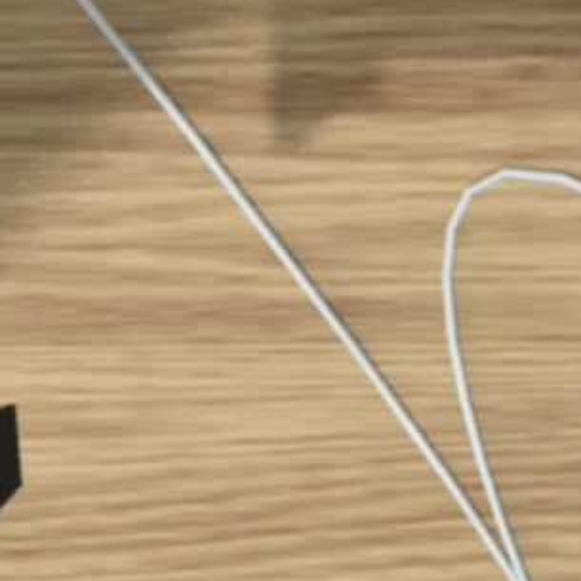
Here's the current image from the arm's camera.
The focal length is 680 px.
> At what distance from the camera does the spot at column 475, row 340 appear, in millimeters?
Around 222 millimeters.
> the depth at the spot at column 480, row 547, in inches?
Close to 9.4 inches.
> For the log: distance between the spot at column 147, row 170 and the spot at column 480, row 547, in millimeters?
Around 170 millimeters.
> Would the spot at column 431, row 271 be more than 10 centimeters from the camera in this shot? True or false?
true
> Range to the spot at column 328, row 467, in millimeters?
Around 234 millimeters.
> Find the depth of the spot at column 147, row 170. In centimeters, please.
It's 21.3 centimeters away.
